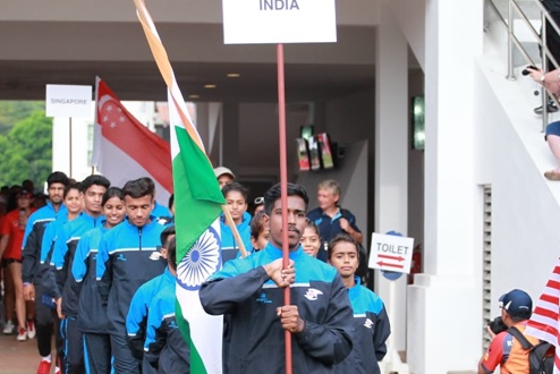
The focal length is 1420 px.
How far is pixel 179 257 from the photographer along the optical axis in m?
7.31

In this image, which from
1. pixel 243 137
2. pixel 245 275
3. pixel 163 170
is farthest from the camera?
pixel 243 137

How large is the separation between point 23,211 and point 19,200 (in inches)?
10.4

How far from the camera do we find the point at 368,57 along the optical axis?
19183 millimetres

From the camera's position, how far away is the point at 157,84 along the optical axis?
2435cm

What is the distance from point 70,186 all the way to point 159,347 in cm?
455

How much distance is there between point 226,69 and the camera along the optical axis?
21219 millimetres

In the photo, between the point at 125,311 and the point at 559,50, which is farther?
the point at 559,50

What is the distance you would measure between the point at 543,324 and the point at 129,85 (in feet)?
54.8

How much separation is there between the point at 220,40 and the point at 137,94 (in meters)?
8.23

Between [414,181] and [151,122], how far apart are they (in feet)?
122

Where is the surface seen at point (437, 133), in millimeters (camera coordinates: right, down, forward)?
(1572, -539, 14219)

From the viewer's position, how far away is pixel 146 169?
48.4ft

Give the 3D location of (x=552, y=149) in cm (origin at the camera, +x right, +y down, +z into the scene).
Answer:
(236, -33, 1230)

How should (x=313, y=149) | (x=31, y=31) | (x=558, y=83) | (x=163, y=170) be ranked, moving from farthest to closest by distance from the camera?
(x=313, y=149) > (x=31, y=31) > (x=163, y=170) > (x=558, y=83)

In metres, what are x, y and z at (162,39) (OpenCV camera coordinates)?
(-1.56, -1.97, 18.92)

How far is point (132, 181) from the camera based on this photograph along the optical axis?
31.6 ft

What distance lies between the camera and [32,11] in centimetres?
1629

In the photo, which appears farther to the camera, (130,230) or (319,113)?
(319,113)

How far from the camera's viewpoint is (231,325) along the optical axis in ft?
20.6

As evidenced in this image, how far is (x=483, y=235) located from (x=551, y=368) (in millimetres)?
5509

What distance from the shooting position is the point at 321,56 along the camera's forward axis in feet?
63.6

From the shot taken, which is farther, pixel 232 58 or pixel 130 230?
pixel 232 58
